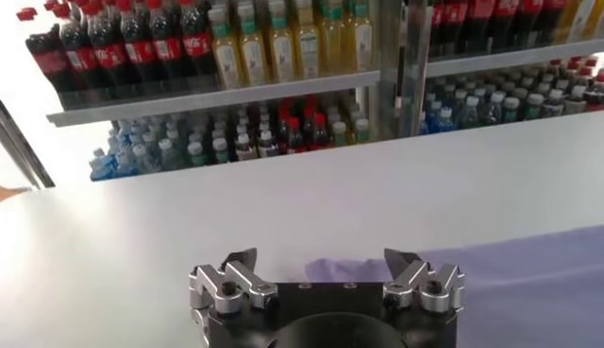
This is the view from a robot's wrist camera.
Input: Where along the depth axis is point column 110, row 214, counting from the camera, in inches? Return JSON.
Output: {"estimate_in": 12.2}
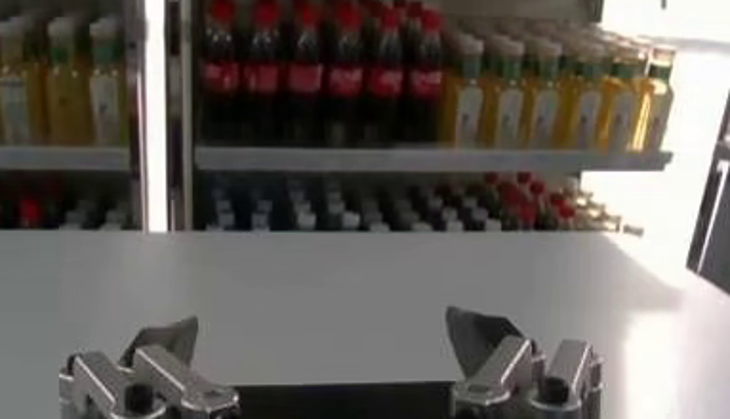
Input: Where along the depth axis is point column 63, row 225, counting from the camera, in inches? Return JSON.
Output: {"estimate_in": 42.6}
